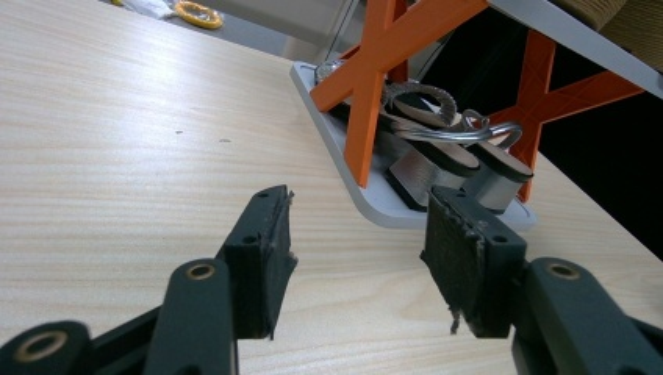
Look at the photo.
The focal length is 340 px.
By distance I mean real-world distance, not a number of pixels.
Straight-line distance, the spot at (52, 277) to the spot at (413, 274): 20.6 centimetres.
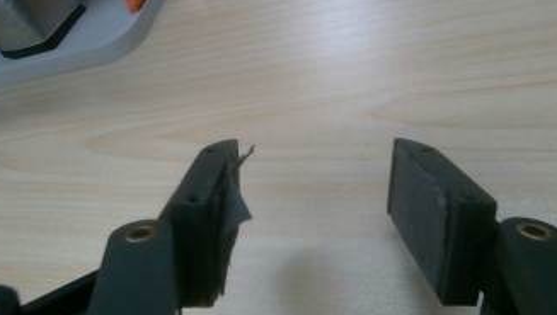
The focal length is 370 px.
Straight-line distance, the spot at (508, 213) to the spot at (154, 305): 10.2 centimetres.
